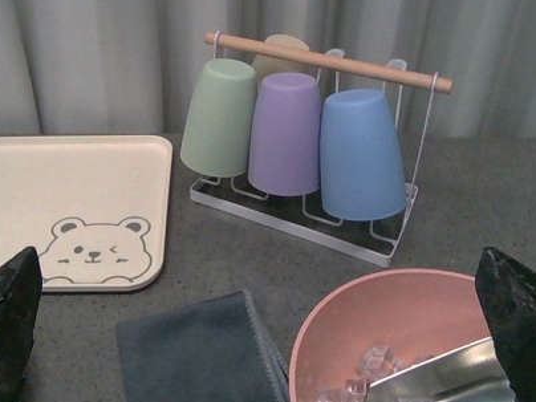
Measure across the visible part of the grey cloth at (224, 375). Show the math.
Real size ~ 12.4 cm
Opposite edges: (128, 400), (282, 361)
Apparent size = sqrt((282 - 128)**2 + (400 - 361)**2) = 159 px
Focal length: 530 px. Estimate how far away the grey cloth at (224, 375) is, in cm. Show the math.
Depth = focal length * real size / apparent size = 530 * 12.4 / 159 = 41.3 cm
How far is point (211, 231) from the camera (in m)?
0.57
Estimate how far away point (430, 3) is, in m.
0.70
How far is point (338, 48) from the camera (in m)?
0.74
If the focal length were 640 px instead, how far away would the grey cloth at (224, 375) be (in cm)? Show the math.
Depth = focal length * real size / apparent size = 640 * 12.4 / 159 = 49.9 cm
